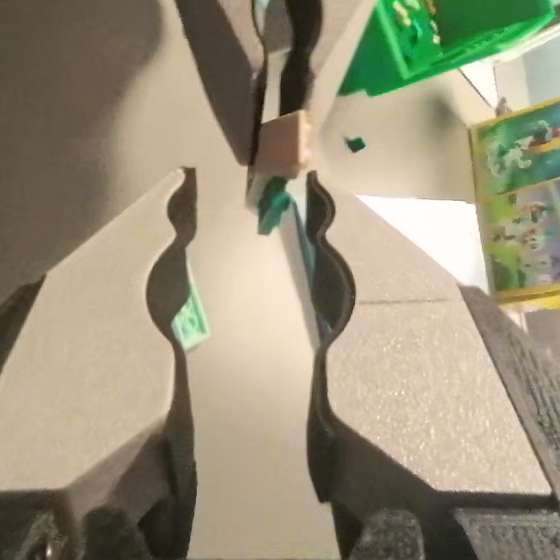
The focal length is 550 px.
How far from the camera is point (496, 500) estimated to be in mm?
67

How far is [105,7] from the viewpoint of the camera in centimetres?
21.5

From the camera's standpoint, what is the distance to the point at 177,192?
119 mm

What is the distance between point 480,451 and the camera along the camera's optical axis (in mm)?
72

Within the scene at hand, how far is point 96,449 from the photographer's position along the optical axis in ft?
0.229

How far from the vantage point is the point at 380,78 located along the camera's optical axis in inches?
12.83

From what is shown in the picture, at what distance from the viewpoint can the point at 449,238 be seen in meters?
0.385

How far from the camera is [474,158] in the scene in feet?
1.832

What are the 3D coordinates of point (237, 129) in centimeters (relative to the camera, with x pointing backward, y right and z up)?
(-13.9, -1.1, 4.0)

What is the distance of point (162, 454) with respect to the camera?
7.3cm
